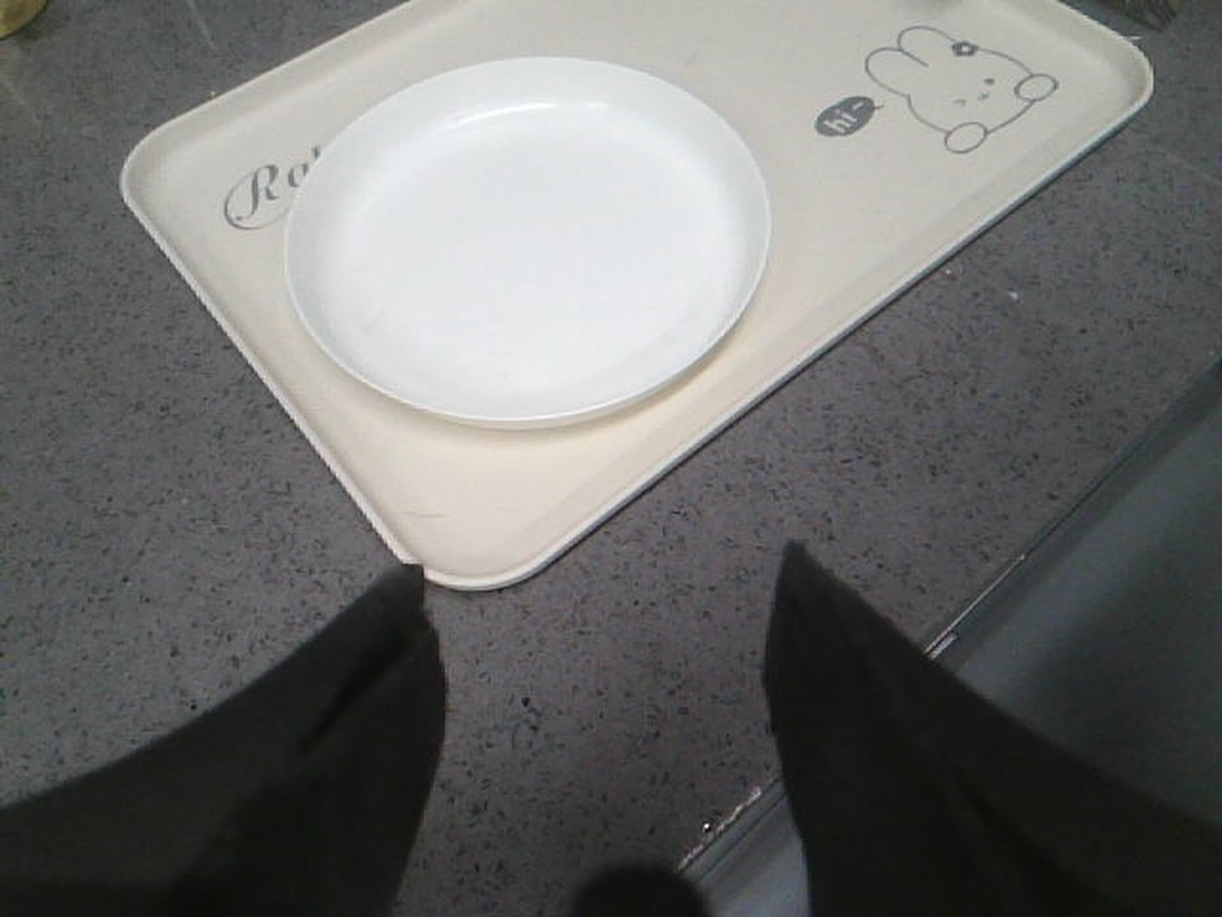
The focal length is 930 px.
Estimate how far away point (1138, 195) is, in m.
0.37
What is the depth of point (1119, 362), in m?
0.33
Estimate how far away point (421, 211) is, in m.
0.38
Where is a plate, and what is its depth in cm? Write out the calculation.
Location: (527, 239)
Edges: (287, 242), (768, 242)
Size in pixels = 768 - 287 = 481 px
Actual size ~ 18.3 cm
Depth = focal length * actual size / size in pixels = 930 * 18.3 / 481 = 35.4 cm
